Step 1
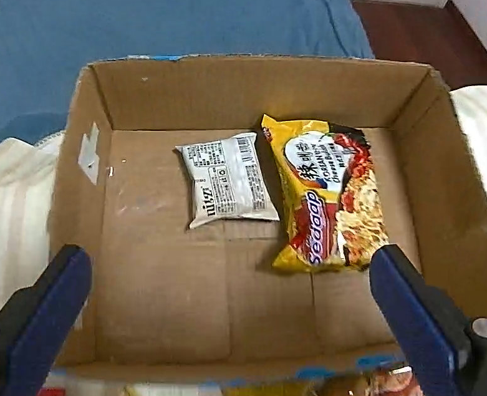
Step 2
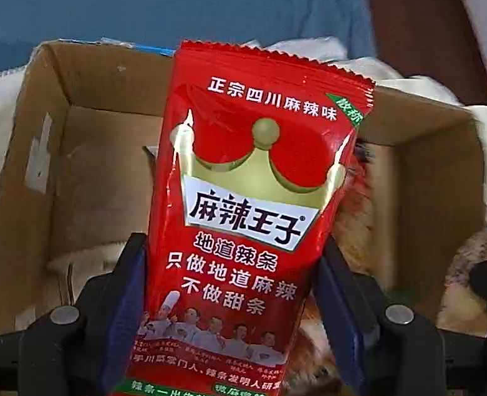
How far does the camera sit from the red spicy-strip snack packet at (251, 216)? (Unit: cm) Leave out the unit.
10.5
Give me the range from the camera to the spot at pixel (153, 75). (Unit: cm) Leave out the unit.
23.8
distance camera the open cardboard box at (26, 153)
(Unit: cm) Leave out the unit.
20.4
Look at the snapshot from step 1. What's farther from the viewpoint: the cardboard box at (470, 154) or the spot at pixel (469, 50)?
spot at pixel (469, 50)
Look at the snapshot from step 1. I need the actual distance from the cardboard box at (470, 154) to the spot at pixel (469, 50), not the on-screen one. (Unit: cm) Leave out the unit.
203.9
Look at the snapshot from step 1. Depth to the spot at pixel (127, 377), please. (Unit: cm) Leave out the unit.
22.6
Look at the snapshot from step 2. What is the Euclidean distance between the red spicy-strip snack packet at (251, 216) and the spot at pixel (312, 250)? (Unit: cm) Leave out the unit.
2.1
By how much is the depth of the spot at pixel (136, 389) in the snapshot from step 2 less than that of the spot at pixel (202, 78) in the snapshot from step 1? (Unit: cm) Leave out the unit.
21.8
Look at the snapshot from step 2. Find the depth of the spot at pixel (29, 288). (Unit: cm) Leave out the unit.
22.6
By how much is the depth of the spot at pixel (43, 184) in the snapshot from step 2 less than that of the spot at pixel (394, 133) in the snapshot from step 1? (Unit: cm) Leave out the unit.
17.3
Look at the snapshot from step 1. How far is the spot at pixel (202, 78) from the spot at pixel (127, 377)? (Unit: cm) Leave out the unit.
25.5
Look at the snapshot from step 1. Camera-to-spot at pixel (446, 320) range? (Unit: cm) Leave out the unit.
8.0
